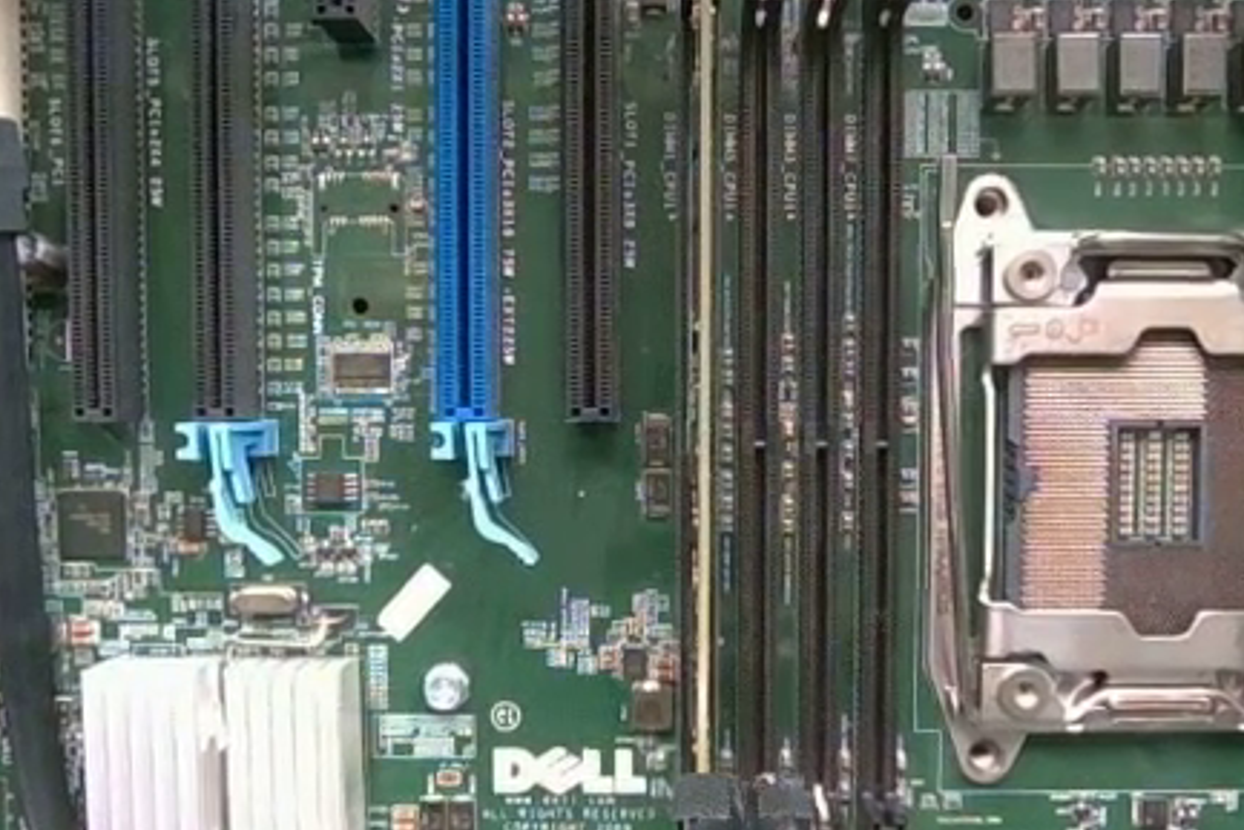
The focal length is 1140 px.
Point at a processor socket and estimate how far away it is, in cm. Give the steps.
Position in the image: (1156, 400)
Opposite edges: (1154, 236), (1154, 730)
Apparent span = 730 - 236 = 494 px
Physical span ≈ 8.4 cm
Depth = focal length · physical span / apparent span = 1140 · 8.4 / 494 = 19.4 cm
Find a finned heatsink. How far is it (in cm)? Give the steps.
Position in the image: (225, 765)
Opposite edges: (83, 786), (362, 781)
Apparent span = √((362 - 83)² + (786 - 781)²) = 279 px
Physical span ≈ 4.6 cm
Depth = focal length · physical span / apparent span = 1140 · 4.6 / 279 = 18.8 cm
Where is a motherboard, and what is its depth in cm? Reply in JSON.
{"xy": [659, 420], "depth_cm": 19.5}
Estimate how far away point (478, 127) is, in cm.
18.7
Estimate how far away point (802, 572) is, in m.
0.20
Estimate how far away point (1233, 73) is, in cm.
19.0
